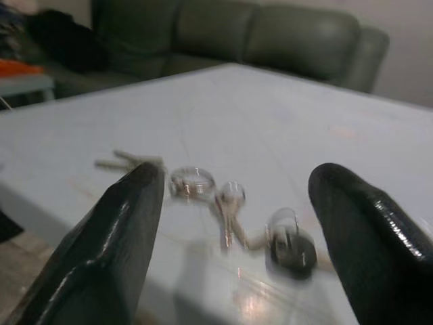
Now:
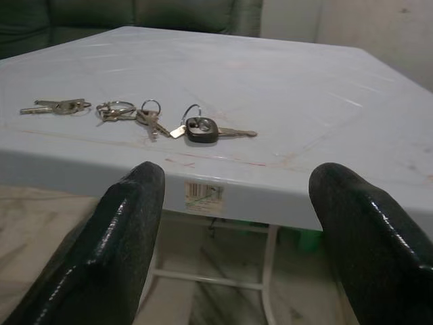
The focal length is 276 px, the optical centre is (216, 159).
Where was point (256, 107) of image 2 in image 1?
hidden
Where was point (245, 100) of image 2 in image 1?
hidden
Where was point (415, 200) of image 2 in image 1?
out of view
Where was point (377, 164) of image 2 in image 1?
out of view
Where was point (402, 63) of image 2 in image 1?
out of view
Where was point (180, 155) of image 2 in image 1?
[253, 290]
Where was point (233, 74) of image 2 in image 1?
[343, 150]
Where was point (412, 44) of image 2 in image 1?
out of view
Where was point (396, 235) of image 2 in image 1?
on the gripper
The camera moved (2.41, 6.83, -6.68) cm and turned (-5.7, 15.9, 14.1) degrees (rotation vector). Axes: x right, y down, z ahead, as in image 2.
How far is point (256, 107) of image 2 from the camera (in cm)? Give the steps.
In image 1: hidden, so can't triangulate
Estimated depth ≈ 36.3 cm
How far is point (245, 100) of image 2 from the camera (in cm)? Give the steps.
In image 1: hidden, so can't triangulate
Estimated depth ≈ 38.2 cm
